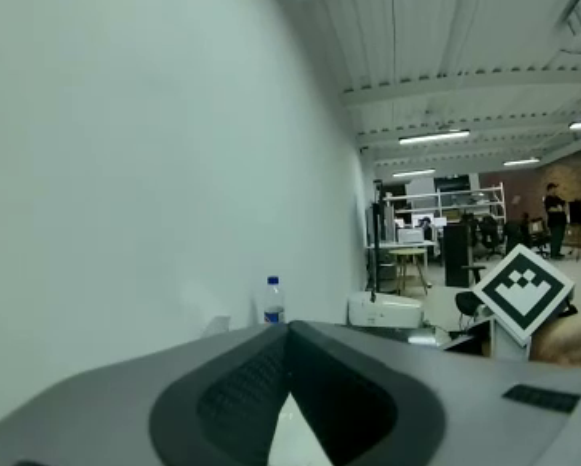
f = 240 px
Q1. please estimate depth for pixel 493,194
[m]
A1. Pixel 493,194 sits about 5.16 metres away.

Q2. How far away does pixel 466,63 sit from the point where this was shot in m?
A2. Maybe 2.38 metres.

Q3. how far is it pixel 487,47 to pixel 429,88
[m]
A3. They're about 1.03 metres apart.

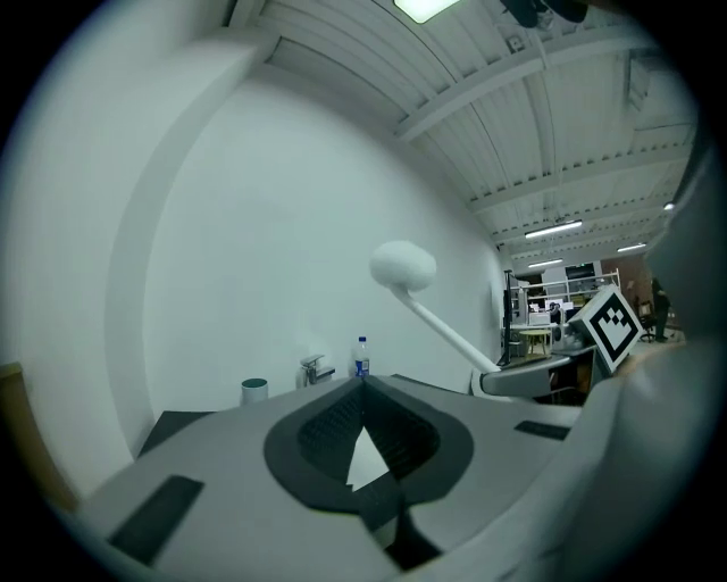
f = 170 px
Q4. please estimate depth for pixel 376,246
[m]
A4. Pixel 376,246 sits about 1.09 metres away.

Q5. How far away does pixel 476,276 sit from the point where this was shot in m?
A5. Maybe 2.58 metres.

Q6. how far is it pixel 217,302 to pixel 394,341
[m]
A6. They're about 0.99 metres apart.

